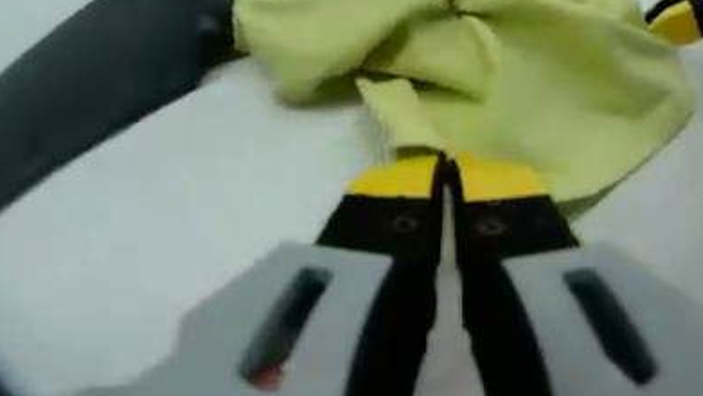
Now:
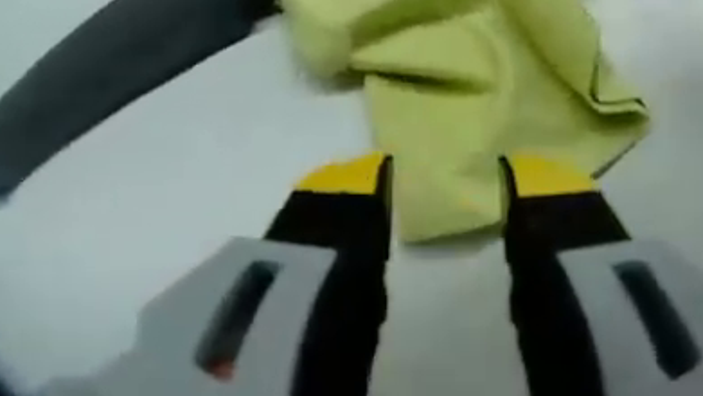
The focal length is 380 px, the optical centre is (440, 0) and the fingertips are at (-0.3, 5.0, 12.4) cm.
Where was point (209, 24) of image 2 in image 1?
[163, 56]
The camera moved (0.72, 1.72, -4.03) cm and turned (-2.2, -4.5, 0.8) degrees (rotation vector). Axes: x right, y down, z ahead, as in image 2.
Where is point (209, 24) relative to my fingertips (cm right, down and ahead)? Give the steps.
Same point in image 1: (163, 56)
Lens distortion: too large to triangulate
Depth by eye ≈ 23.1 cm
Right of the camera ≈ -16.3 cm
Down from the camera ≈ 1.7 cm
From the fingertips = (right, down, depth) - fingertips = (-16.3, 1.7, 23.1) - (-0.3, 5.0, 12.4) = (-16.0, -3.3, 10.7) cm
If I closed now, would that point be between the fingertips? no
